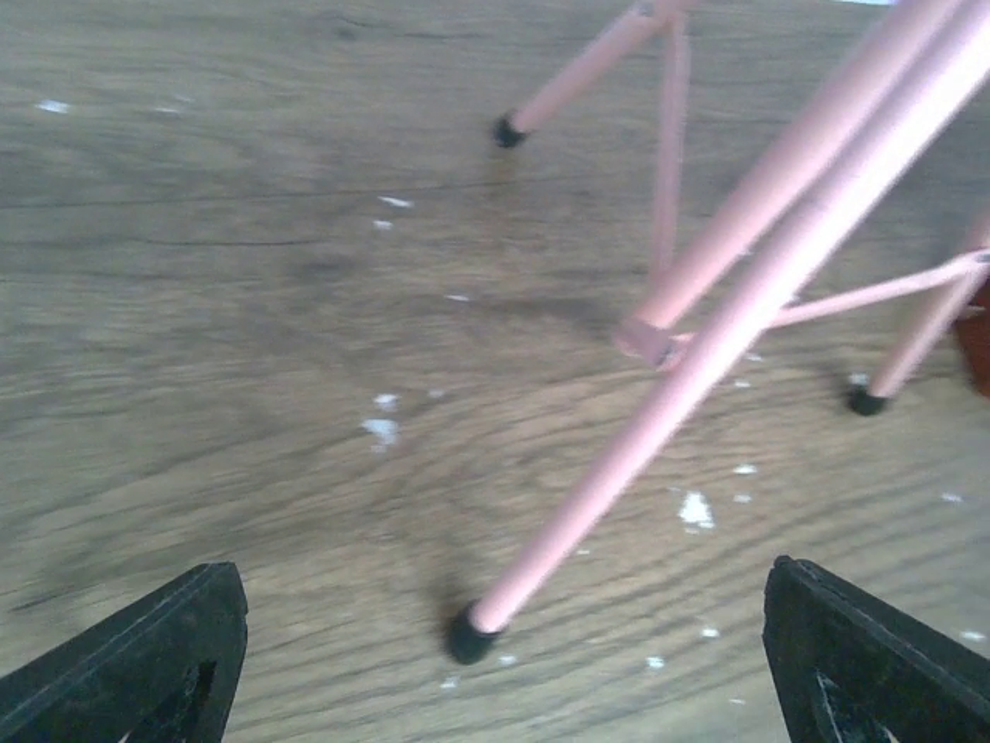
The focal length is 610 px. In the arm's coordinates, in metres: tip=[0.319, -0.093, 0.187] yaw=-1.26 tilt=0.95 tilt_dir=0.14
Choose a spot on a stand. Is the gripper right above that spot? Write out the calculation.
Stand: pixel (919, 62)
Spot straight below the gripper: (403, 664)
Gap right in the image ≈ 0.077 m
Gap up in the image ≈ 0.098 m
Image right, in the arm's axes = (cos(yaw), sin(yaw)) = (cos(-1.26), sin(-1.26)) = (0.306, -0.952)
Image up, in the arm's axes = (-sin(yaw), cos(yaw)) = (0.952, 0.306)
Move = gap right × image right + gap up × image up = 0.077 × (0.306, -0.952) + 0.098 × (0.952, 0.306) = (0.117, -0.043) m
Target = tip + move = (0.319, -0.093) + (0.117, -0.043) = (0.436, -0.136) m
Length of the move = √(0.117² + (-0.043)²) = 0.125 m
Lined up (within 0.02 m)? 0.125 ≥ 0.02, so no
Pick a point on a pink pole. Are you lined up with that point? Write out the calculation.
Pink pole: pixel (953, 68)
Spot straight below the gripper: (403, 664)
Gap right in the image ≈ 0.081 m
Gap up in the image ≈ 0.095 m
Image right, in the arm's axes = (cos(yaw), sin(yaw)) = (cos(-1.26), sin(-1.26)) = (0.306, -0.952)
Image up, in the arm's axes = (-sin(yaw), cos(yaw)) = (0.952, 0.306)
Move = gap right × image right + gap up × image up = 0.081 × (0.306, -0.952) + 0.095 × (0.952, 0.306) = (0.115, -0.048) m
Target = tip + move = (0.319, -0.093) + (0.115, -0.048) = (0.434, -0.141) m
Length of the move = √(0.115² + (-0.048)²) = 0.125 m
Lined up (within 0.02 m)? 0.125 ≥ 0.02, so no
